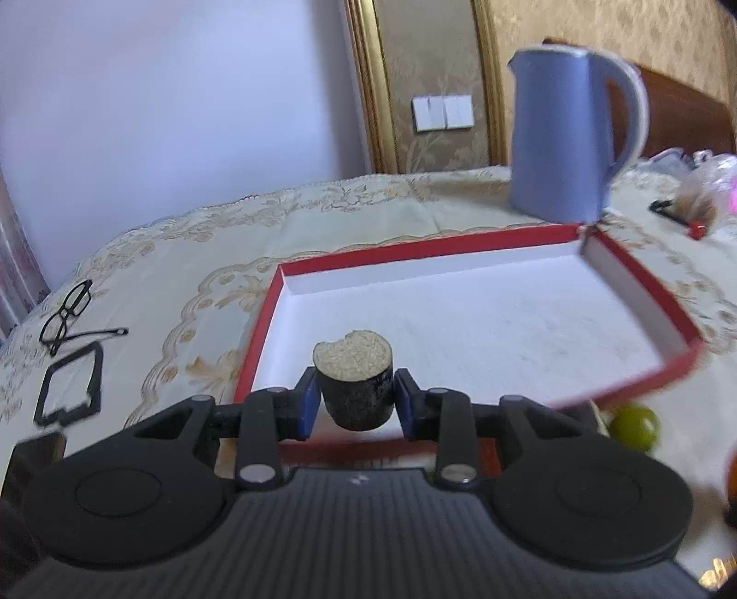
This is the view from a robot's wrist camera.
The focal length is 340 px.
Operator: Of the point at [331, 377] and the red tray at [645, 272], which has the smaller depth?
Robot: It looks like the point at [331, 377] is nearer.
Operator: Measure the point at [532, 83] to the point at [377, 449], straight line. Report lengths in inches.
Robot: Around 16.7 inches.
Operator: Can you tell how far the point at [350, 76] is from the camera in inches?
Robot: Around 31.1 inches.
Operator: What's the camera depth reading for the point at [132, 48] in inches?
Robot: Estimated at 24.2 inches.
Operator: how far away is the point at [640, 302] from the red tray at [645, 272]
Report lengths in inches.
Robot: They're about 1.0 inches apart.
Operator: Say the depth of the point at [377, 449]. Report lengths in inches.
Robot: Approximately 6.0 inches.
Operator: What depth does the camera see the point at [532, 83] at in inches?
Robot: Roughly 12.8 inches from the viewpoint.
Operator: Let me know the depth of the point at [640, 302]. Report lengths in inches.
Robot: 8.7 inches or so.
